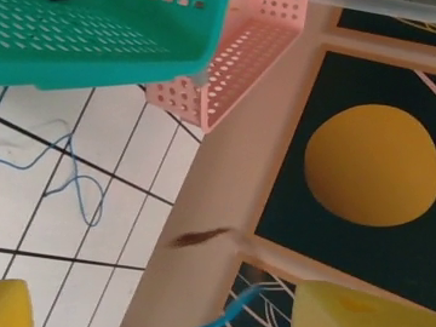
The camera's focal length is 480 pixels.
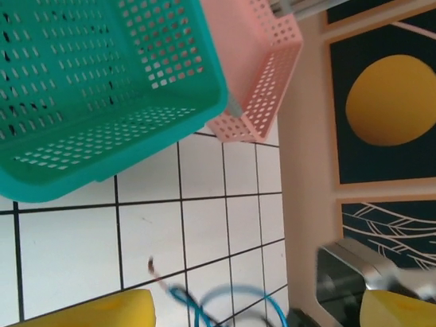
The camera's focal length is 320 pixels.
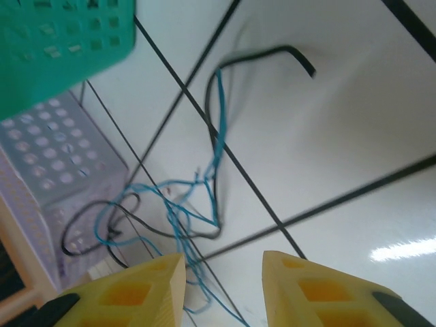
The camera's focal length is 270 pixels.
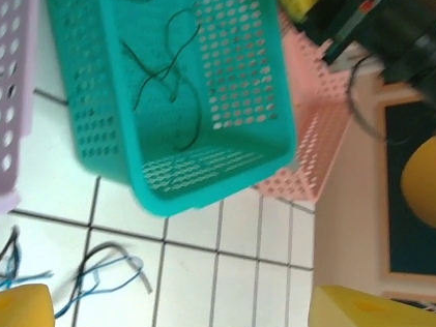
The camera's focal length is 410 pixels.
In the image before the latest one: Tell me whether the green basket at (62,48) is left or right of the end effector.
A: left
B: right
A
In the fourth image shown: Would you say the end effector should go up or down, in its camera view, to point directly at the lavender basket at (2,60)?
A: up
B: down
A
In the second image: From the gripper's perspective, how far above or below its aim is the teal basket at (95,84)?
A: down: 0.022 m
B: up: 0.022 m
B
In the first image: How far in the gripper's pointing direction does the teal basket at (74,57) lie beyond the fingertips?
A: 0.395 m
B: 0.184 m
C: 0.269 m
B
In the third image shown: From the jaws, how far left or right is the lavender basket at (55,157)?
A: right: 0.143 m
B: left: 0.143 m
B
